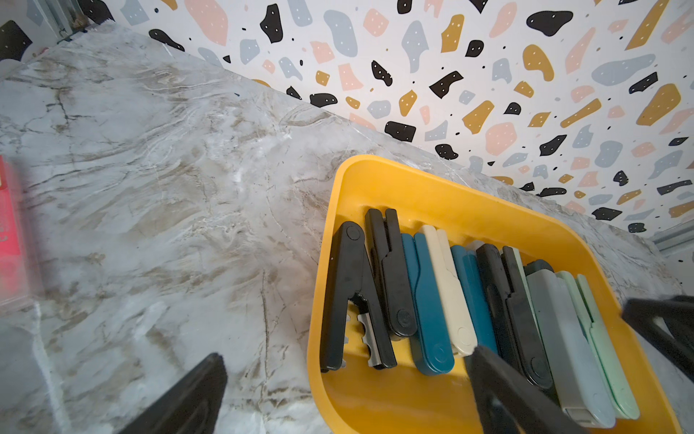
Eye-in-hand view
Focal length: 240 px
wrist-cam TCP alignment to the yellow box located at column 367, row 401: Right 2.1 cm / down 13.5 cm
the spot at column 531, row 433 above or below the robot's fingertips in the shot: Below
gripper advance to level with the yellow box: 6.2 cm
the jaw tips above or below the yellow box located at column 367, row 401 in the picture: Above
